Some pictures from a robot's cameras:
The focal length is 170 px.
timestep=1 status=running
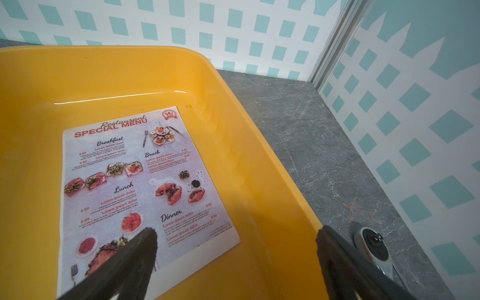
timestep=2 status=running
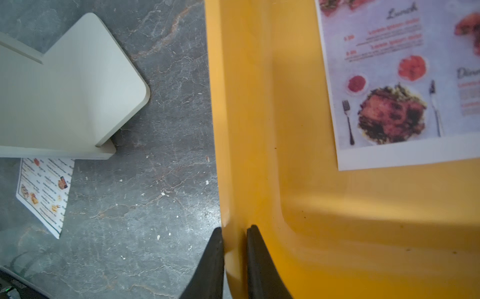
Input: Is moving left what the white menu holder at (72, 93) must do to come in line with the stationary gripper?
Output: No.
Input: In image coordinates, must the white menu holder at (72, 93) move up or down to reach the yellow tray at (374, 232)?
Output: Down.
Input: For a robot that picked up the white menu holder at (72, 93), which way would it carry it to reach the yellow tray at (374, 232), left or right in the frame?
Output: Right.
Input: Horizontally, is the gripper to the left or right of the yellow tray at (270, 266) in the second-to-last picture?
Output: Left.
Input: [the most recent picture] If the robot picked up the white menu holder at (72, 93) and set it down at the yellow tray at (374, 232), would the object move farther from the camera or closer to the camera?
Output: Closer.
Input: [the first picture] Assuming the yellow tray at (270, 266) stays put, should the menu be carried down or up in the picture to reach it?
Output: Down.
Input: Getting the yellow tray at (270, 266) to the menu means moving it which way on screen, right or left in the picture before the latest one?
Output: Left.
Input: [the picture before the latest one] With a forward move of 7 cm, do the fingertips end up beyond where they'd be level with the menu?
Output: No.
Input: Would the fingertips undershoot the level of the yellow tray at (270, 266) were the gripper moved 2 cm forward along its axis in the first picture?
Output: Yes.
